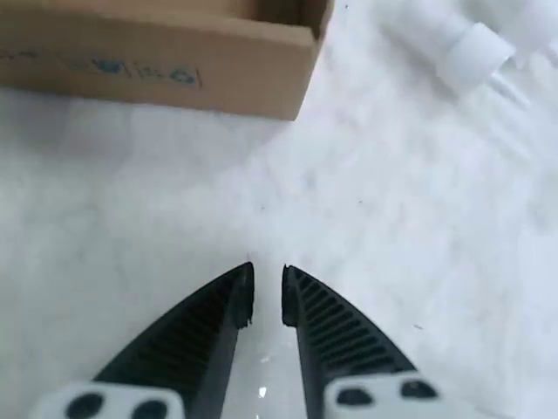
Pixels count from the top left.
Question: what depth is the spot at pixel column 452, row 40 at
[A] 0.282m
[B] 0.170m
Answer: B

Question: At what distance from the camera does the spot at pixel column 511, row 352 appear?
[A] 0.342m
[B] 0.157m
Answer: B

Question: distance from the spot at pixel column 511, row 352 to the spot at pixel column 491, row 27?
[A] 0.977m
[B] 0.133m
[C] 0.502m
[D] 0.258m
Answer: B

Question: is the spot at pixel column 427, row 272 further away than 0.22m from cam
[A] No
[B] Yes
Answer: A

